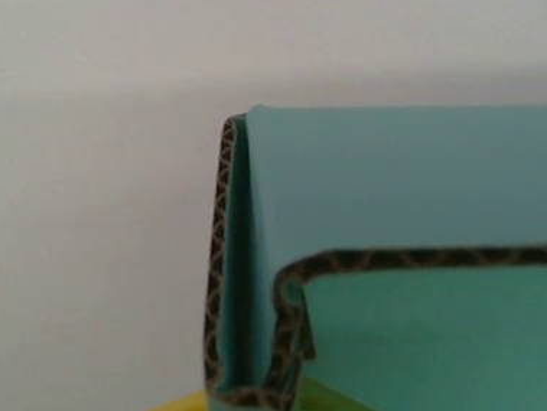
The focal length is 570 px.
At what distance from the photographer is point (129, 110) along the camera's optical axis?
20.9cm

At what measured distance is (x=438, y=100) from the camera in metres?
0.23

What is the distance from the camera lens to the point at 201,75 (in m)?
0.22

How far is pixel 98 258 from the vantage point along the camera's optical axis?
183 millimetres

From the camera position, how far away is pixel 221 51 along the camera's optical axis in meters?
0.23

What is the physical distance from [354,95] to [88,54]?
0.10 meters

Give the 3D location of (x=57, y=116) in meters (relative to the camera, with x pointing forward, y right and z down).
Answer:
(0.204, -0.080, -0.033)

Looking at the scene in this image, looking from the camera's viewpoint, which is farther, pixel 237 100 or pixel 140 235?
pixel 237 100

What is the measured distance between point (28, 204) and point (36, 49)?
67 mm

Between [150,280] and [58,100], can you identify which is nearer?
[150,280]

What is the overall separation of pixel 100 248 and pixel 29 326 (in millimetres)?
32

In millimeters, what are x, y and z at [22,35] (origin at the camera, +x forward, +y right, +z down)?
(219, -100, -68)

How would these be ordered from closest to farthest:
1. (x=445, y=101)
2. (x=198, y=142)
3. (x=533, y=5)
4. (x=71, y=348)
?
1. (x=71, y=348)
2. (x=198, y=142)
3. (x=445, y=101)
4. (x=533, y=5)

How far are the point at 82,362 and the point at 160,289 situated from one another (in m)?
0.03

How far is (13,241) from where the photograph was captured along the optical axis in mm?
182

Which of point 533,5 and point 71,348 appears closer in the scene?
point 71,348

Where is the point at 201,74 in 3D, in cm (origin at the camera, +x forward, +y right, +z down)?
(22.0, -2.8, -5.1)

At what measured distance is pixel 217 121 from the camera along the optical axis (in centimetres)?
21.2

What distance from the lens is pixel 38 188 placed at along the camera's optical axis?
191 millimetres

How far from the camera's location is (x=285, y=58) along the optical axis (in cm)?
22.8

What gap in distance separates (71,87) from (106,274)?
0.253ft

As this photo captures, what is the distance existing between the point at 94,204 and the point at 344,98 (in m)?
0.10

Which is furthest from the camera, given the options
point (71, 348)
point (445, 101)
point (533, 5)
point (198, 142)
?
point (533, 5)
